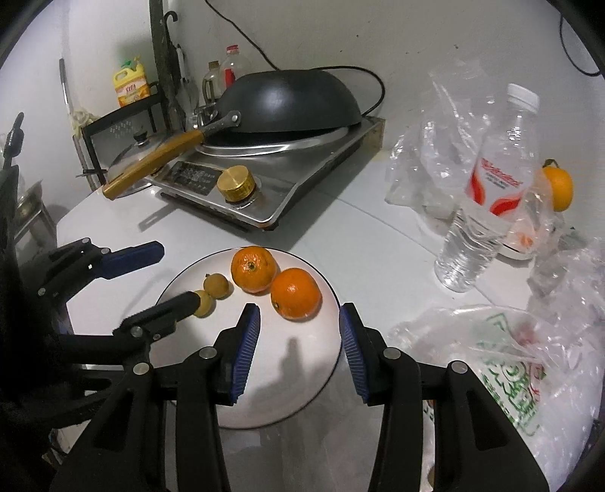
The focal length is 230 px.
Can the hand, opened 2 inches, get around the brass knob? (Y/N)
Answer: Y
